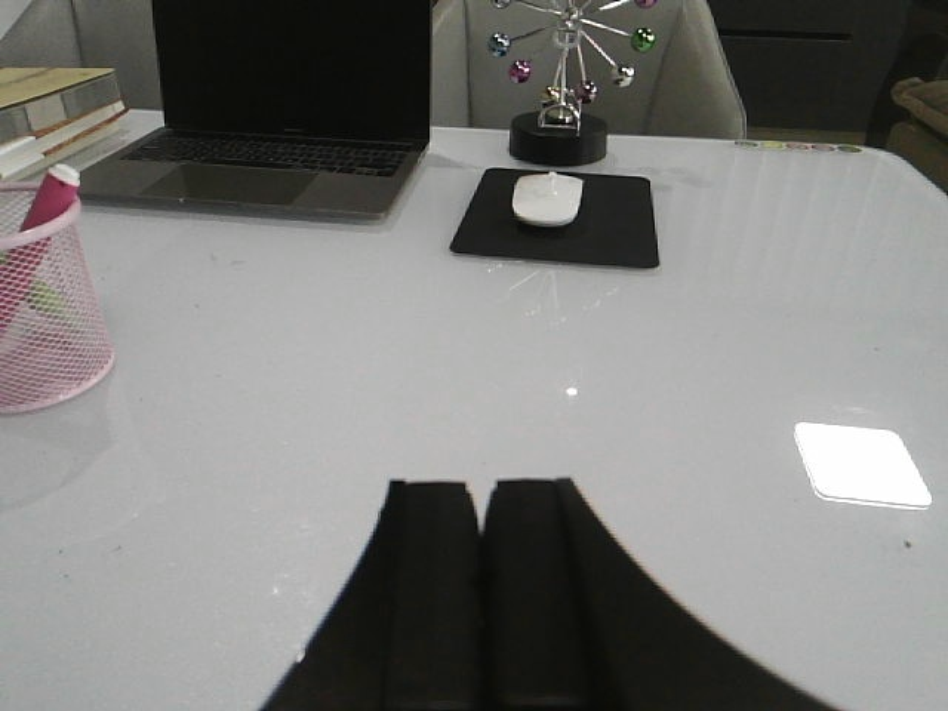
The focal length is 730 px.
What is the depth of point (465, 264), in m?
0.564
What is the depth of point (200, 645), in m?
0.279
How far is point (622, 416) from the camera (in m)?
0.402
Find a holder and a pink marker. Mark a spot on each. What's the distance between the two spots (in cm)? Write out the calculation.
Holder: pixel (57, 351), depth ≈ 39.6 cm
Pink marker: pixel (57, 191), depth ≈ 38.2 cm
Difference across the image ≈ 8.4 cm
Depth difference = 39.6 − 38.2 = 1.4 cm
Total distance = √(difference across the image² + depth difference²) = √(8.4² + 1.4²) = 8.5 cm
